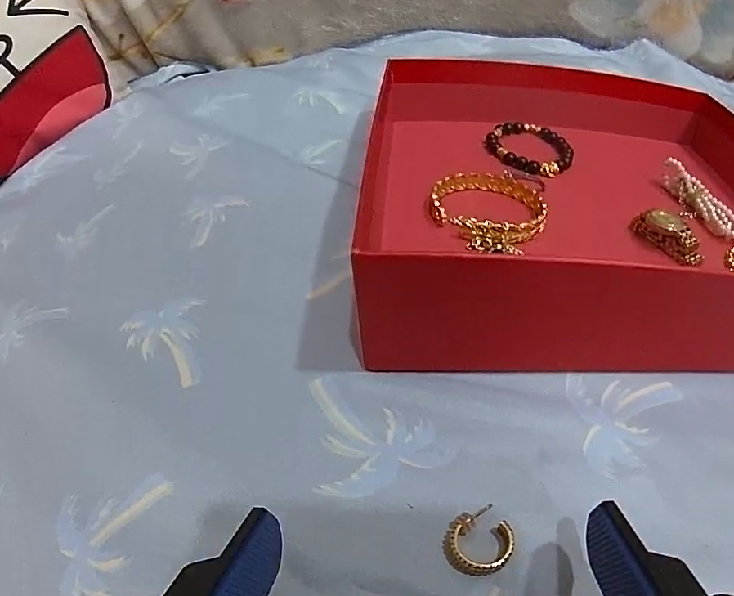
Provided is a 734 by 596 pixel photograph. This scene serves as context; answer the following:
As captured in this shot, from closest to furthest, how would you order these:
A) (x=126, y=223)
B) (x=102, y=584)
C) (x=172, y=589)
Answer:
(x=172, y=589) → (x=102, y=584) → (x=126, y=223)

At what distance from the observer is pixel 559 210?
24.8cm

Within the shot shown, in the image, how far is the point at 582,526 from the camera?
0.396 ft

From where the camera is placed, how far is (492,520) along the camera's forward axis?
0.411 ft

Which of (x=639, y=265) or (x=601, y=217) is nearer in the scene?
(x=639, y=265)

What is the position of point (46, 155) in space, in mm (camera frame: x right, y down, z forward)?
(-286, -136, 371)

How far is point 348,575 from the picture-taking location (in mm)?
116

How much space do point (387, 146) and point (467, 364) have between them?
176 mm

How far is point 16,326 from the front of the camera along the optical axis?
0.209m

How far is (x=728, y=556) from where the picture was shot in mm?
104

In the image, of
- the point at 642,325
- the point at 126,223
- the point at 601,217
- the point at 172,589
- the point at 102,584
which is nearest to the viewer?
the point at 172,589

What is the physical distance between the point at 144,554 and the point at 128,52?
0.567 meters

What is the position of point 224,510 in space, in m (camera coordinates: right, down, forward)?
(-0.043, 0.060, 0.133)

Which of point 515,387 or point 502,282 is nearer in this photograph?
point 502,282

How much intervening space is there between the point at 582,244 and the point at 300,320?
5.34 inches

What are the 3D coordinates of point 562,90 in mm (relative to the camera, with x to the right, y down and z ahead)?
(132, -152, 318)

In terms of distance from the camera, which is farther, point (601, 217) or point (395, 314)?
point (601, 217)

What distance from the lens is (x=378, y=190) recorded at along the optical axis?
23.7 centimetres

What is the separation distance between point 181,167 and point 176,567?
0.859 ft

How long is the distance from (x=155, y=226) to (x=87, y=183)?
11.8 centimetres

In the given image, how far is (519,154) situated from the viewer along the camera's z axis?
11.82 inches

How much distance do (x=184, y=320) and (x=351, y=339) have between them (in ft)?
0.238

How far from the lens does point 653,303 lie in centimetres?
14.0
